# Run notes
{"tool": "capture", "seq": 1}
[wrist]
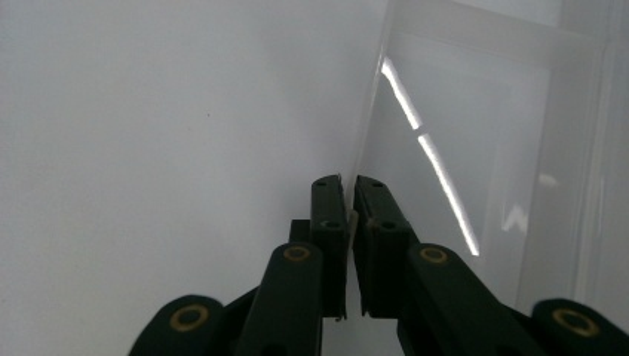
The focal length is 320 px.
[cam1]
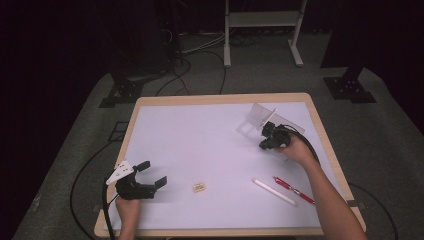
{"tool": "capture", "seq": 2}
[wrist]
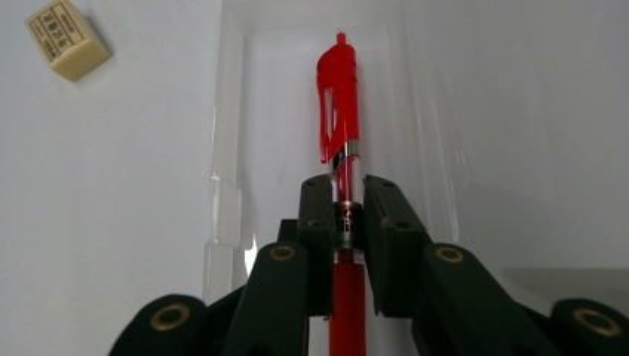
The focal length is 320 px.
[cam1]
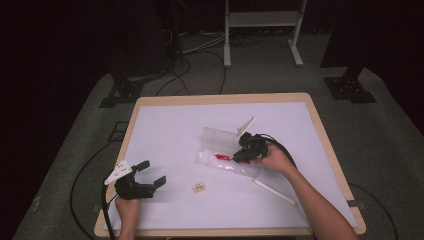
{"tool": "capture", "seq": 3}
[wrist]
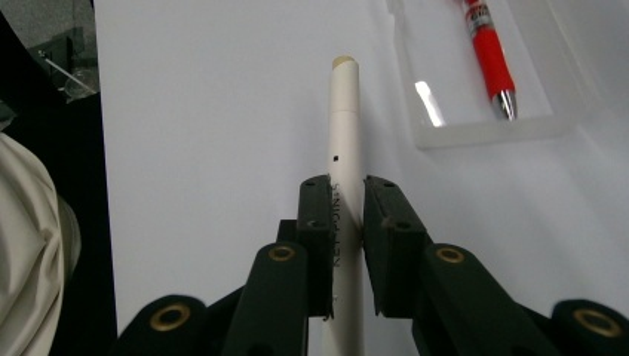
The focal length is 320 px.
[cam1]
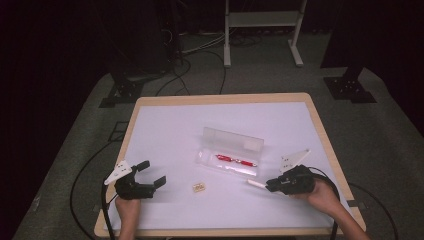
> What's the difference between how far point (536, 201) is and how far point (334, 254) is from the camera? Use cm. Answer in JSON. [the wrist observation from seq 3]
{"answer_cm": 5.1}
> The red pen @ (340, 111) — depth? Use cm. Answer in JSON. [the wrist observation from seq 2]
{"answer_cm": 10.3}
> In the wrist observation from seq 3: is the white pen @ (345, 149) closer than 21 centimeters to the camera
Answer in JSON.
{"answer": true}
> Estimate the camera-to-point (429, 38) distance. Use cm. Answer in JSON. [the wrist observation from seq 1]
{"answer_cm": 12.5}
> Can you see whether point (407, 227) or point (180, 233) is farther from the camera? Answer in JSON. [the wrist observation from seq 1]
{"answer": "point (180, 233)"}
